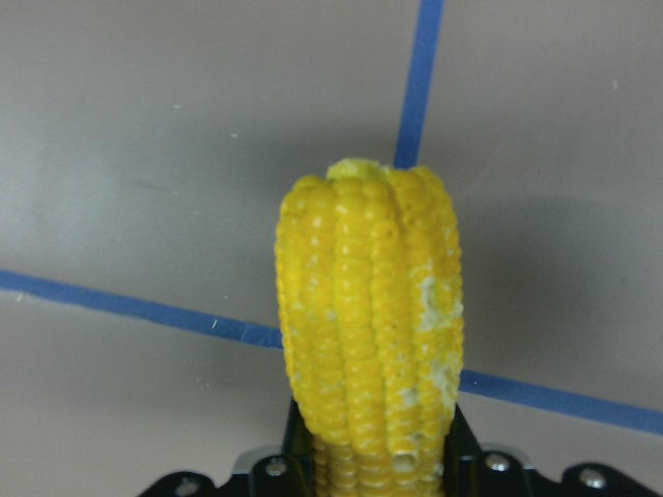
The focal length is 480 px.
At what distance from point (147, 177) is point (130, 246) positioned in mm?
34

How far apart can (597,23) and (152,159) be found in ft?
0.661

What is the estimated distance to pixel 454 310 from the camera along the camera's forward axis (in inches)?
4.92

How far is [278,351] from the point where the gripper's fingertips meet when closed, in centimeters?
7.3

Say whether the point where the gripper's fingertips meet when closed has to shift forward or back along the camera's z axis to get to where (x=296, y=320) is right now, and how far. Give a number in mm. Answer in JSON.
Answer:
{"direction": "back", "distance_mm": 35}

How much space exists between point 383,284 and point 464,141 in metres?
0.112

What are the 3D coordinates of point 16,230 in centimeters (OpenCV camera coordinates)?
(-15.6, -1.0, 23.5)

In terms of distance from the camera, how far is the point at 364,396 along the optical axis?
0.123m

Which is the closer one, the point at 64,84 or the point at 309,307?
the point at 309,307

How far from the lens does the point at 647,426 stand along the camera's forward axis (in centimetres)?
20.2

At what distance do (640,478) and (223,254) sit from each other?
207mm

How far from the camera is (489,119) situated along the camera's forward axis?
204 millimetres

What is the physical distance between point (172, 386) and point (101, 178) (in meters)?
0.105

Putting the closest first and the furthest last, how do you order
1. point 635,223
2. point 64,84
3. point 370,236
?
point 370,236 < point 635,223 < point 64,84

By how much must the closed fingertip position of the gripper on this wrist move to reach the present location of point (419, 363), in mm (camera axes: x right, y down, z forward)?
(9, -28, -38)

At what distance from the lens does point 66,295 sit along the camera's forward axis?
233mm

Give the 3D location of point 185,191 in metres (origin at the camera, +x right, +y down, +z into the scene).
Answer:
(-0.069, -0.028, 0.223)

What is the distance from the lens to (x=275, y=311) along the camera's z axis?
22.1 centimetres

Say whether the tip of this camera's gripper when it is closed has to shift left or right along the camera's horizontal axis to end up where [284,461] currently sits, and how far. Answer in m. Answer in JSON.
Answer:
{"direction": "left", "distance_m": 0.024}

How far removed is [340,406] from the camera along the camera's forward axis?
125mm

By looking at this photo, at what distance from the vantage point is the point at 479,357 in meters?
0.210

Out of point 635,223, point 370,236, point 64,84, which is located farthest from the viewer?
point 64,84

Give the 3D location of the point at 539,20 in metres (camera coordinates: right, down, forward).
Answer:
(0.085, -0.096, 0.200)

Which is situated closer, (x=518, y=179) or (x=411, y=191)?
(x=411, y=191)

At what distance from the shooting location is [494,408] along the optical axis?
0.210 m

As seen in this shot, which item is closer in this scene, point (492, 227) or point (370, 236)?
point (370, 236)
